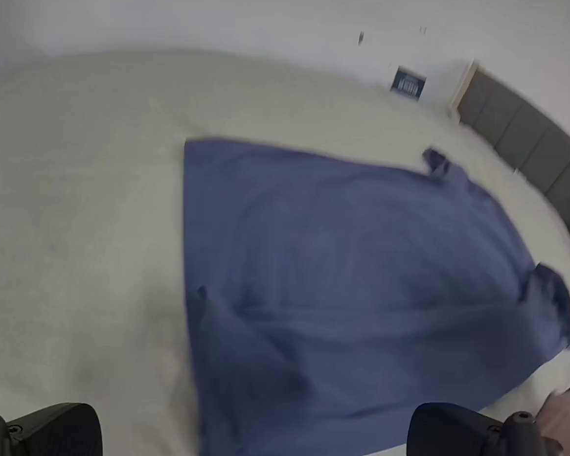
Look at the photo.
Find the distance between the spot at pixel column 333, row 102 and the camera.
That's 0.658m.

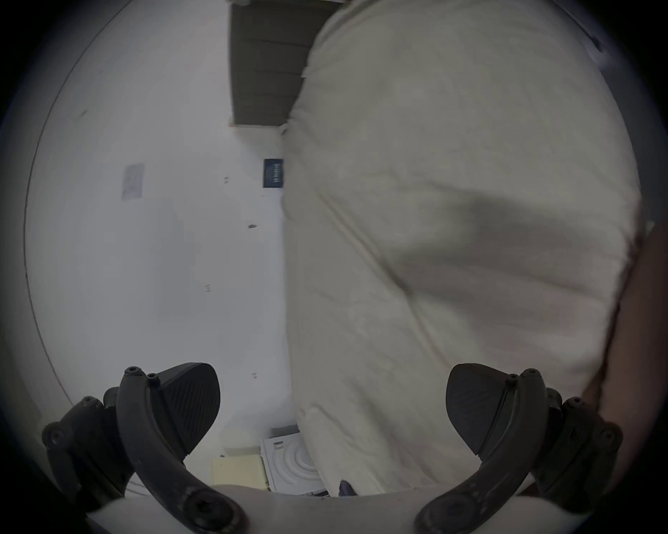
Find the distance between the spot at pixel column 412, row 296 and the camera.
That's 0.214m.

